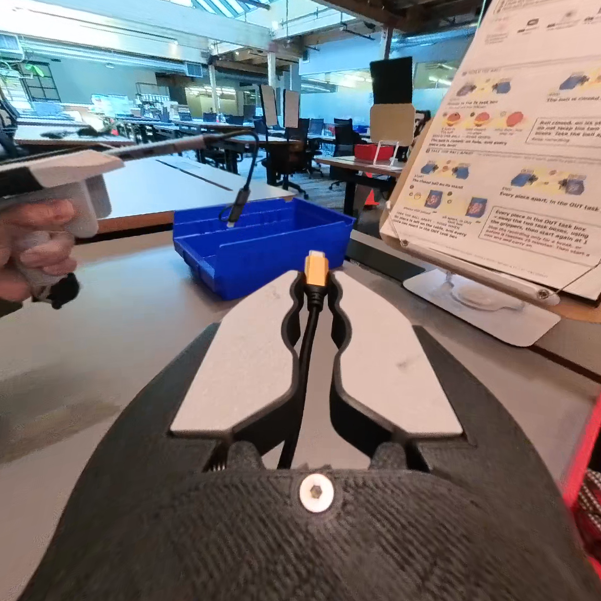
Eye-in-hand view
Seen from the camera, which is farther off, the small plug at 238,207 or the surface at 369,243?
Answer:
surface at 369,243
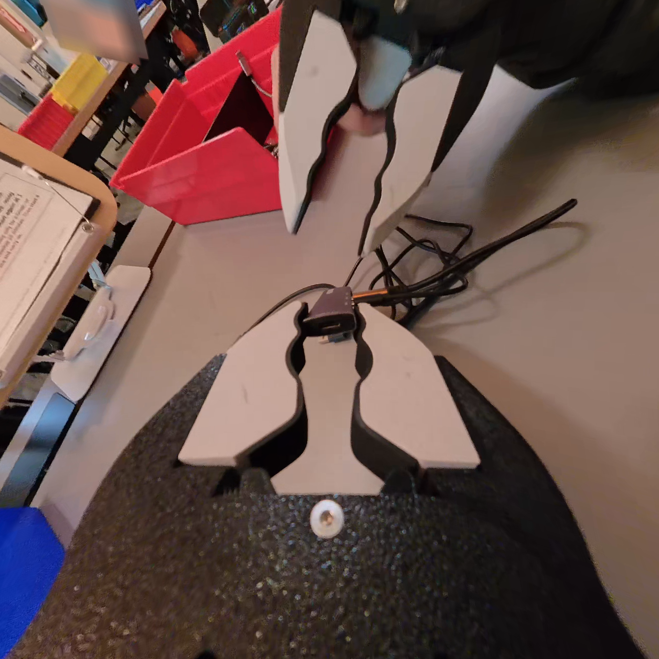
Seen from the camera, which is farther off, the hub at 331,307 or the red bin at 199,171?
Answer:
red bin
